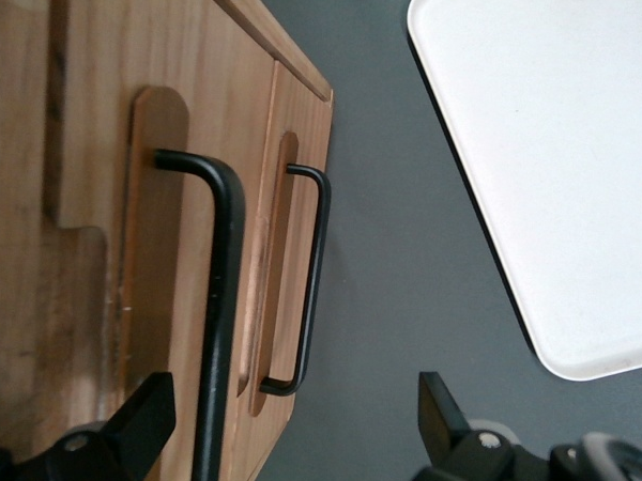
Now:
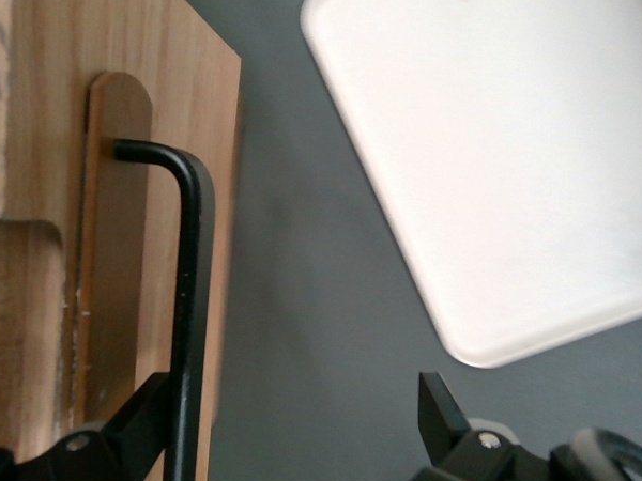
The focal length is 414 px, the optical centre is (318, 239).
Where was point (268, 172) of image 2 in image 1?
[359, 173]
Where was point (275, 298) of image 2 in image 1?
[361, 299]
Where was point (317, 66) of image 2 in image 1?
[416, 66]
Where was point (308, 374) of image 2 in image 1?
[391, 376]
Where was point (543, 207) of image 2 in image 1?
out of view
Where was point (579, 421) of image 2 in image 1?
out of view
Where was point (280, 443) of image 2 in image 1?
[359, 441]
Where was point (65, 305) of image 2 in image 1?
moved
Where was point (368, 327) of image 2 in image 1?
[456, 333]
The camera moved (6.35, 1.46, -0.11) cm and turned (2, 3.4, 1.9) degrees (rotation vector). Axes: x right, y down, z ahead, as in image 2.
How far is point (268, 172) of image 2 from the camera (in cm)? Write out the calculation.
Match in image 1: (359, 173)
Lens distortion: small
With the camera's turn undone = (359, 173) rotated by (-2, -3.4, -1.9) degrees = (332, 187)
Disparity in x = 332 - 268 = 64 px
Pixels from centre = 332 - 318 = 14 px
Depth = (focal length * move right - pixels from centre * move ahead) / disparity = (414 * 6.35 - 14 * (-0.11)) / 64 = (2628.9 - (-1.54)) / 64 = 2630.44 / 64 = 41.1 cm
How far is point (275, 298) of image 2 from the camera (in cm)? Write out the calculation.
Match in image 1: (361, 299)
Lens distortion: small
With the camera's turn undone = (361, 299) rotated by (-2, -3.4, -1.9) degrees = (339, 312)
Disparity in x = 339 - 275 = 64 px
Pixels from centre = 339 - 318 = 21 px
Depth = (focal length * move right - pixels from centre * move ahead) / disparity = (414 * 6.35 - 21 * (-0.11)) / 64 = (2628.9 - (-2.31)) / 64 = 2631.21 / 64 = 41.1 cm
